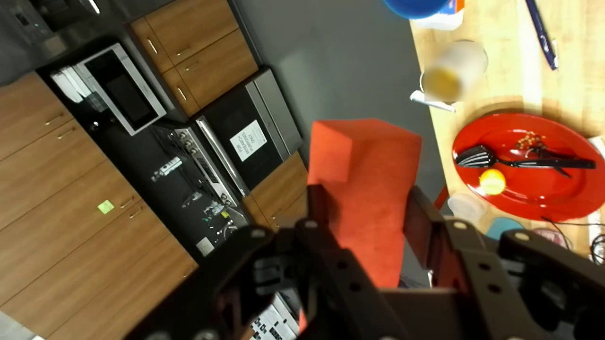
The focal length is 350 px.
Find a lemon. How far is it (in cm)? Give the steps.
Position in the image: (492, 181)
Edge pixels: (492, 168), (492, 194)
Size in the image = 194 - 168 = 26 px
Physical size ≈ 5.6 cm
Distance = focal length · physical size / size in the image = 350 · 5.6 / 26 = 75.4 cm
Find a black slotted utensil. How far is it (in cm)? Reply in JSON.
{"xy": [474, 157], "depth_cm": 69.9}
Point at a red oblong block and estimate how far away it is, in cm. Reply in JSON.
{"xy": [373, 150], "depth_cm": 14.8}
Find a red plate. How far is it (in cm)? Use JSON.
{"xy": [534, 191], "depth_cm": 68.3}
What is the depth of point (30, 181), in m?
2.232
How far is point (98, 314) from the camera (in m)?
2.582
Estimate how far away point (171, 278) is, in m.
2.909
